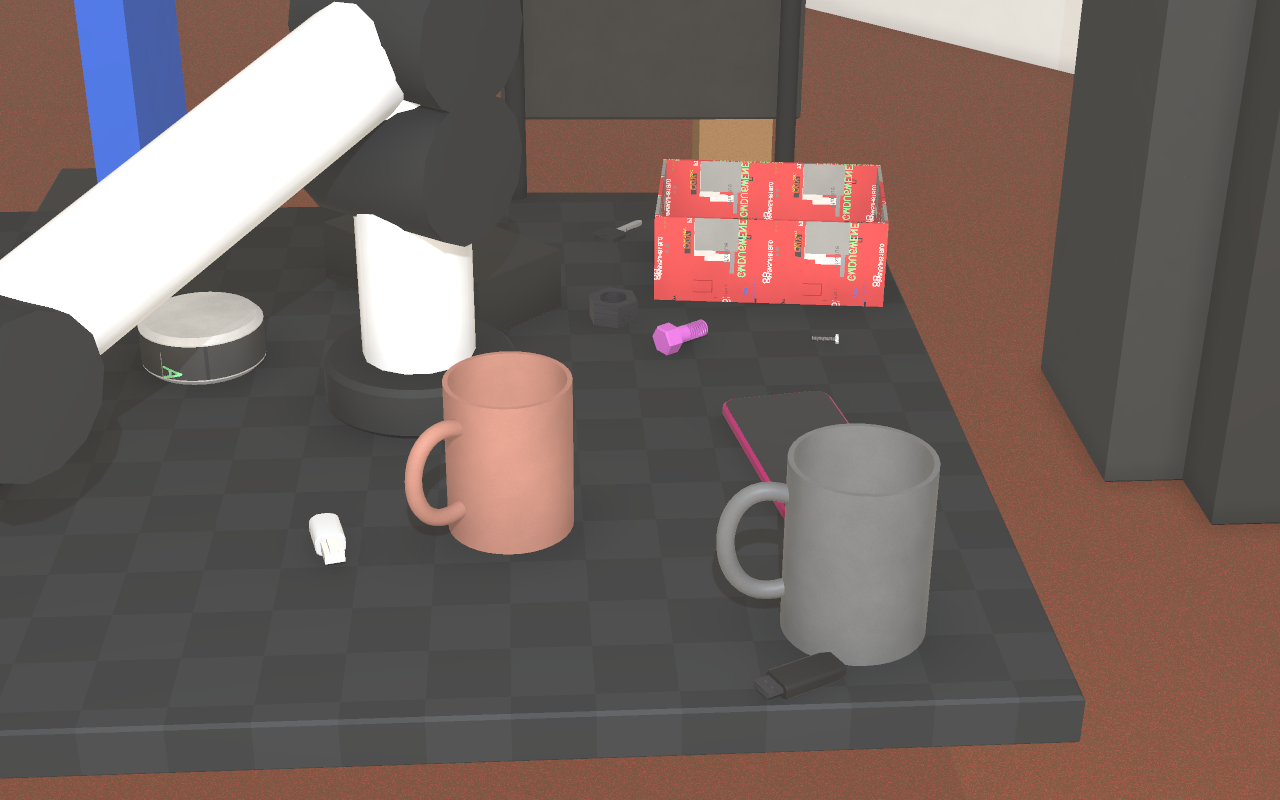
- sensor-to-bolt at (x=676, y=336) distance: 1.34 m
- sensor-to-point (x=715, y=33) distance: 2.63 m
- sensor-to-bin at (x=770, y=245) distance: 1.41 m
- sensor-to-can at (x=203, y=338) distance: 1.28 m
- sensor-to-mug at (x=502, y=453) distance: 1.08 m
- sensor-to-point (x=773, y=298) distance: 1.42 m
